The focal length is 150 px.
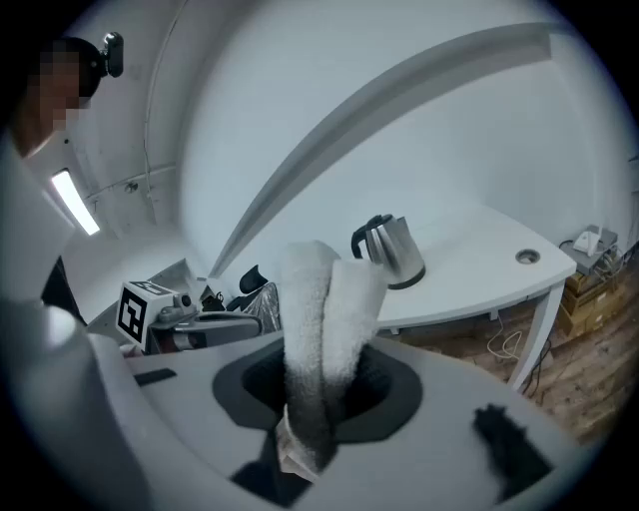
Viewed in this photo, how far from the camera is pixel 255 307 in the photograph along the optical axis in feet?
3.460

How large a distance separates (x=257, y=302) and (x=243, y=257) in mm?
937

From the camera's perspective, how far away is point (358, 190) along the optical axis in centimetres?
79.3

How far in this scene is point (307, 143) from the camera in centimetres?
69.6

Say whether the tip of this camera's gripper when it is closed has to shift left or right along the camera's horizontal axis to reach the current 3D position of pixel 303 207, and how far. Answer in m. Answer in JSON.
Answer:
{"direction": "left", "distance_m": 0.113}

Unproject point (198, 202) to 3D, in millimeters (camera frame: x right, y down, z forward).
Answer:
(-1520, -641, 1525)

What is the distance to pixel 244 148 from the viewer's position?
0.847 m

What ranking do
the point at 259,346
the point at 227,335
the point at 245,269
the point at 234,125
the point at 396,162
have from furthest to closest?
the point at 245,269
the point at 234,125
the point at 396,162
the point at 227,335
the point at 259,346

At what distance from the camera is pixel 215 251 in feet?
5.948

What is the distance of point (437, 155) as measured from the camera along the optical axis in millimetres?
523

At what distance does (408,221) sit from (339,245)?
0.464 metres

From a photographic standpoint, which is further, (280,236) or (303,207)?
(280,236)

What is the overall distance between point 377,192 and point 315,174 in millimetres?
394

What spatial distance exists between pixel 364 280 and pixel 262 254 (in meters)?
1.588

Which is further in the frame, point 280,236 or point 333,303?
point 280,236

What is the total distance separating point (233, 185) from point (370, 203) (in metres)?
1.057

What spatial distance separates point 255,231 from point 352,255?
0.979 metres

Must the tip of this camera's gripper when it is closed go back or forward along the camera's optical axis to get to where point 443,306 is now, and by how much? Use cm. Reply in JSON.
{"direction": "forward", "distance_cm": 17.5}

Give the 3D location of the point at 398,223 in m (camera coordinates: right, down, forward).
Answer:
(0.226, -0.088, 0.401)

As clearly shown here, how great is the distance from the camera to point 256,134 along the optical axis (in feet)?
2.483

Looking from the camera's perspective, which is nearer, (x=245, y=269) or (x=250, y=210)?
(x=250, y=210)

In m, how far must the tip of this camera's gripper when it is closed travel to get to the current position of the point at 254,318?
0.117

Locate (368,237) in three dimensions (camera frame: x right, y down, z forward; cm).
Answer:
(14.5, -4.9, 43.5)

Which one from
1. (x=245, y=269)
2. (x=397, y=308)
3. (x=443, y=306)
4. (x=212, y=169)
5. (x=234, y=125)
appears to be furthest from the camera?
(x=245, y=269)

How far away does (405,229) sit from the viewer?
0.404m

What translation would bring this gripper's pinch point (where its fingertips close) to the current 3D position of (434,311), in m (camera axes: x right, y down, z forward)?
(0.274, 0.084, 0.183)

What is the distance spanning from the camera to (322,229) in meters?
1.032
